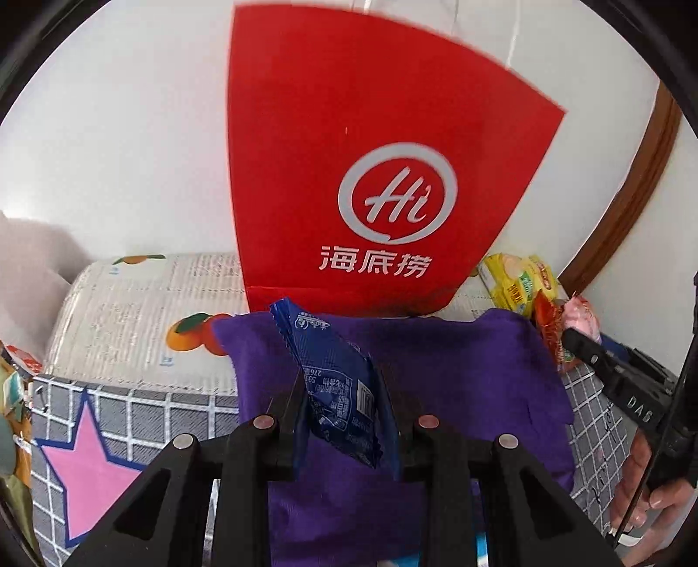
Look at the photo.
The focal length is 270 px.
1. Which one is farther, camera-wise: the spot at (171,343) or the spot at (183,249)?
spot at (183,249)
2. Is the spot at (545,364) further away from the camera than the spot at (566,319)?
Yes
3. Where along the depth axis is the spot at (307,377), counting from the camera? (Unit: inches) Just the number.
3.5
4. Of the spot at (456,309) and the spot at (188,337), which one is farther from the camera?
spot at (456,309)
